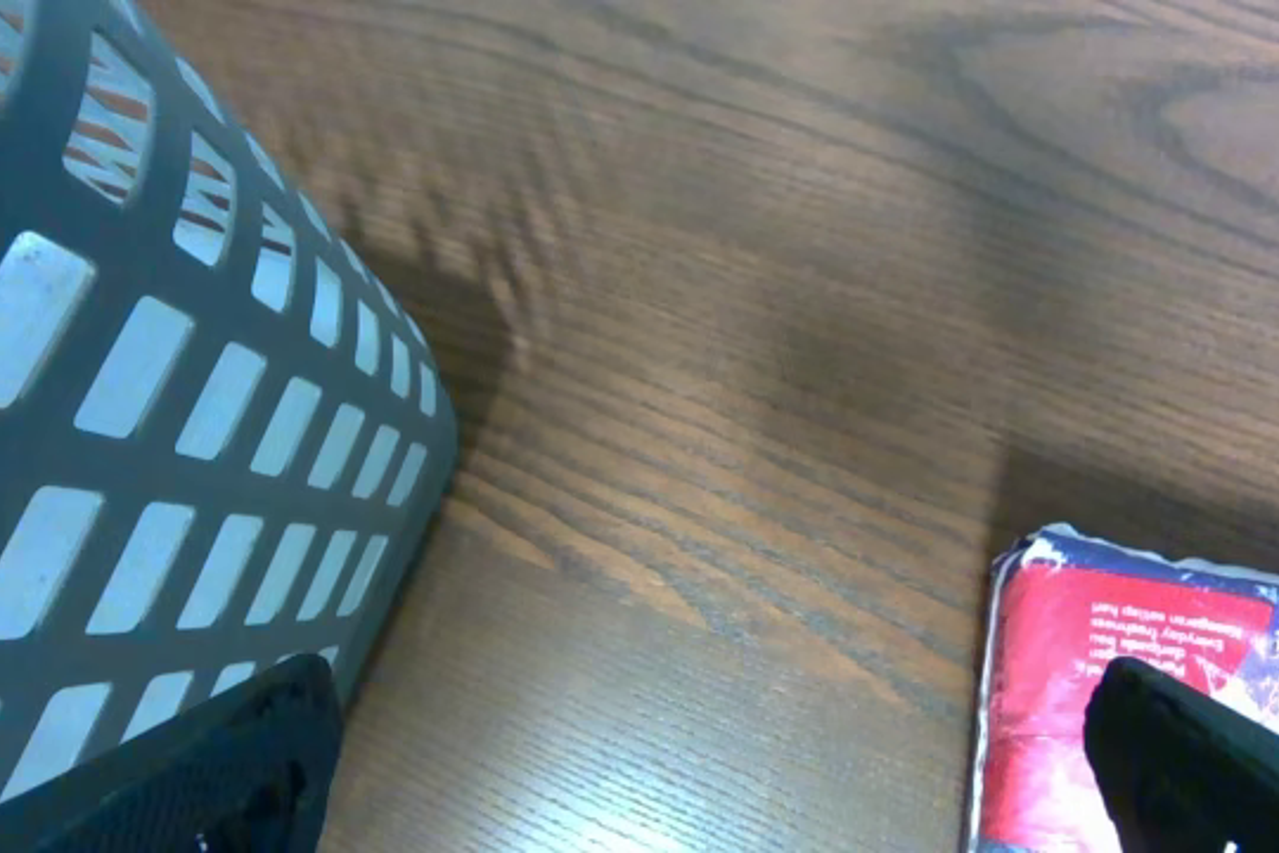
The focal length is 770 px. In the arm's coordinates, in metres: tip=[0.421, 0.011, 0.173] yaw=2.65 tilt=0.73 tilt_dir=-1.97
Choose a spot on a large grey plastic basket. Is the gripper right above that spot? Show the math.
Large grey plastic basket: at (202, 441)
Going straight down, the gripper lands at: (750, 662)
Offset right in the image ≈ -0.104 m
Offset up in the image ≈ 0.044 m
Image right, in the arm's axes = (cos(yaw), sin(yaw)) = (cos(2.65), sin(2.65)) = (-0.882, 0.472)
Image up, in the arm's axes = (-sin(yaw), cos(yaw)) = (-0.472, -0.882)
Move = offset right * image right + offset up * image up = -0.104 * (-0.882, 0.472) + 0.044 * (-0.472, -0.882) = (0.071, -0.088) m
Goal = tip + move = (0.421, 0.011) + (0.071, -0.088) = (0.492, -0.077) m
Length of the move = sqrt(0.071^2 + (-0.088)^2) = 0.113 m
Lined up (within 0.02 m)? 0.113 >= 0.02, so no
